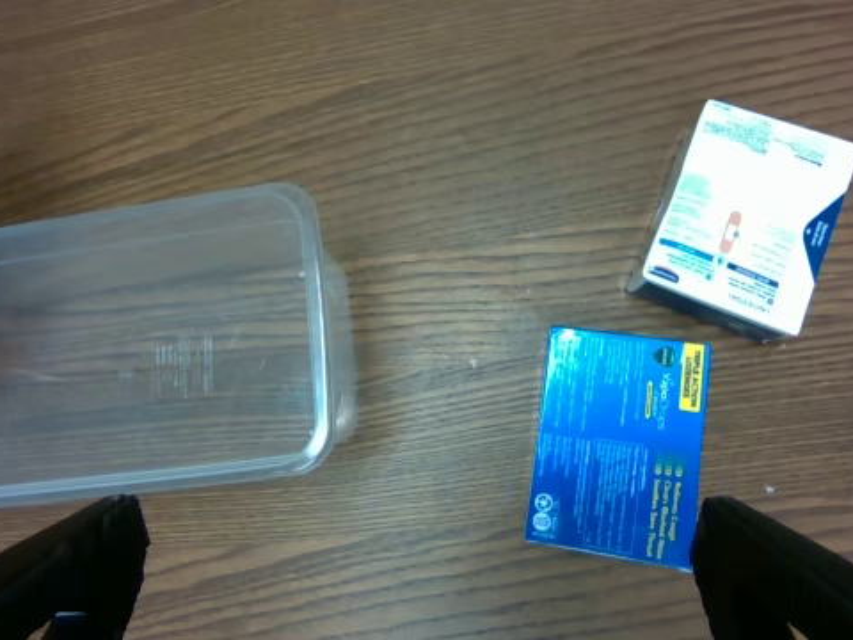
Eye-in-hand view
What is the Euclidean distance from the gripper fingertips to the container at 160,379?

31.4 centimetres.

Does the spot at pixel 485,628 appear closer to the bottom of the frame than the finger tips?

Yes.

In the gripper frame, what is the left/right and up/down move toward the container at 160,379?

16.1 centimetres to the left, 11.7 centimetres down.

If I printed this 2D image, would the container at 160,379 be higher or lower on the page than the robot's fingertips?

Higher.

